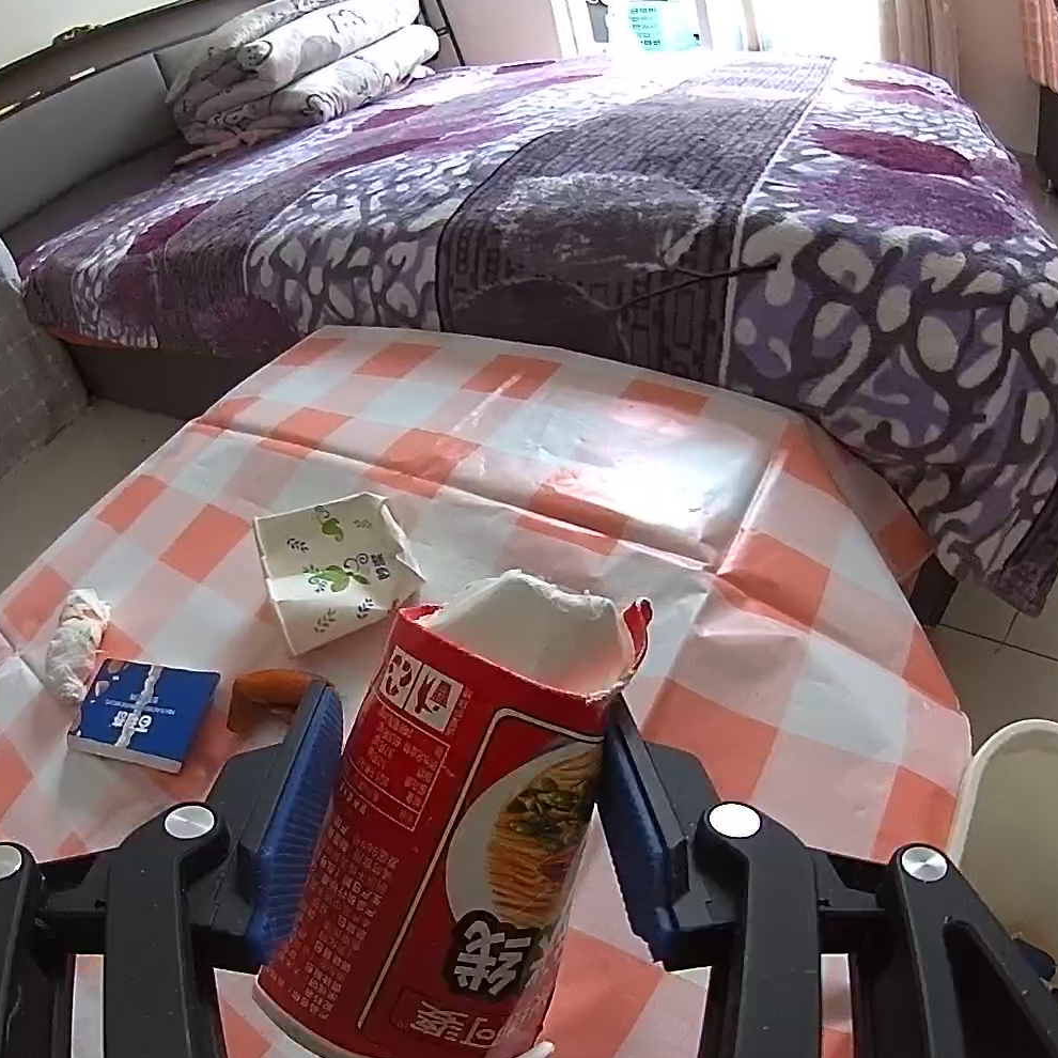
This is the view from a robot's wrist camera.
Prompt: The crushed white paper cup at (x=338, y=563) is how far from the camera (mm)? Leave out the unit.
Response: 347

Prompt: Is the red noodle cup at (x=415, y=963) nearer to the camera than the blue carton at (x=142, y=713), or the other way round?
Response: red noodle cup

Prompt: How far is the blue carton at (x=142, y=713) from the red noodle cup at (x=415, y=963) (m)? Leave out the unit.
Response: 0.276

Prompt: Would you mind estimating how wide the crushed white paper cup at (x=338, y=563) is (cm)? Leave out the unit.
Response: 7.7

